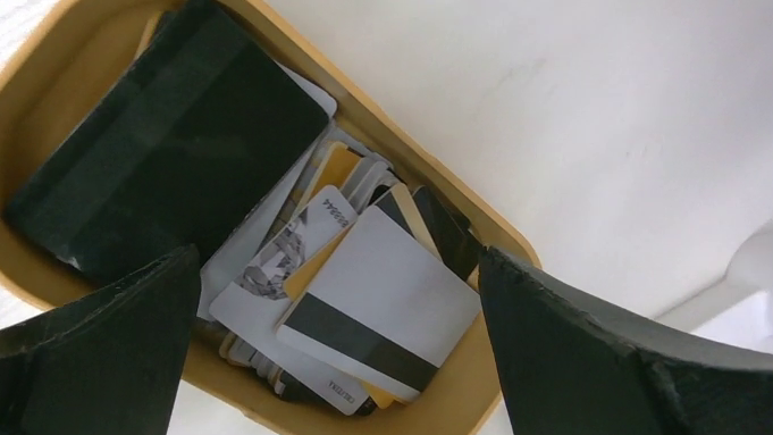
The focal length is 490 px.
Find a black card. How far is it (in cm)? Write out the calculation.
Location: (159, 174)
Opposite edges: (74, 267), (264, 52)
Span in the image = √((264 − 74)² + (267 − 52)²) = 287 px
Real span ≈ 8.5 cm
Distance from the camera = focal length × real span / span in the image = 490 × 8.5 / 287 = 14.5 cm
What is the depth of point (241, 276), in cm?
15.9
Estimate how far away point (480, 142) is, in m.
0.211
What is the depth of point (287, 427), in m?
0.158
